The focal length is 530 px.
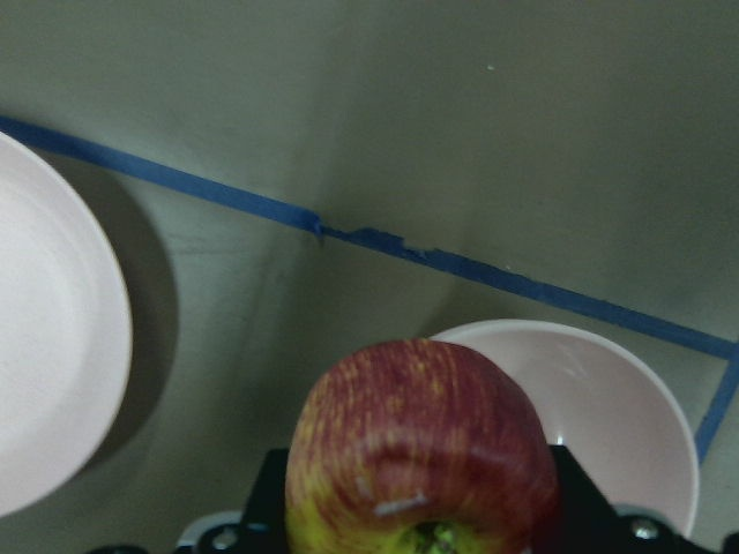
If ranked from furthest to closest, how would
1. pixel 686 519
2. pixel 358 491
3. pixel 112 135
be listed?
1. pixel 112 135
2. pixel 686 519
3. pixel 358 491

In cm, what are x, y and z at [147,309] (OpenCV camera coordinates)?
(-11.5, 1.7, 27.0)

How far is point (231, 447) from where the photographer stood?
0.28m

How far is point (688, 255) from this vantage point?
0.895 feet

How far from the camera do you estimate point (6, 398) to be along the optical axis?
0.893 ft

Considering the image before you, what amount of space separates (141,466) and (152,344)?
6.8 centimetres

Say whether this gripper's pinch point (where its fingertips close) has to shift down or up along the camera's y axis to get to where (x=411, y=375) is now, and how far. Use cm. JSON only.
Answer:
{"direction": "up", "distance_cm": 3.4}

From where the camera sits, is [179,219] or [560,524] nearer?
[560,524]

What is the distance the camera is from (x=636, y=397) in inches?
9.25

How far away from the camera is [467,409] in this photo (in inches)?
4.75

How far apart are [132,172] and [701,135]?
0.28m

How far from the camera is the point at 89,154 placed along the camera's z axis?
10.19 inches

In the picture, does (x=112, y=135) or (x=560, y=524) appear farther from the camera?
(x=112, y=135)

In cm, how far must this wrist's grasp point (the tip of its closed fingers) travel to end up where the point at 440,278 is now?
12.7

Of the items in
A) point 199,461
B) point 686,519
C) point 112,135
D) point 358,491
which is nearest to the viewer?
point 358,491

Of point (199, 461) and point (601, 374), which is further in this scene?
point (199, 461)

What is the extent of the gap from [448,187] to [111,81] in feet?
0.56

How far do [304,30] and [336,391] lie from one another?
0.19 metres

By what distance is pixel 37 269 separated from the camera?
0.861 feet

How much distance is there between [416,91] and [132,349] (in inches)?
7.58

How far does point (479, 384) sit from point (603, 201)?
17.8cm

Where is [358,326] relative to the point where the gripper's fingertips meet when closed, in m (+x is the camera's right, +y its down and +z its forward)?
(-0.020, -0.033, 0.114)

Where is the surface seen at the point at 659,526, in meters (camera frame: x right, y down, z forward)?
(0.058, 0.051, 0.107)

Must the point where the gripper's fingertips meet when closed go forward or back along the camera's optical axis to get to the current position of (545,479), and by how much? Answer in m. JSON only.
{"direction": "back", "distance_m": 0.038}

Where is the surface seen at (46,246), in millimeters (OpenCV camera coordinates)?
(-160, -14, 260)

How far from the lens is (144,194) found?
0.860 ft

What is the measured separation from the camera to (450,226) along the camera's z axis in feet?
0.88
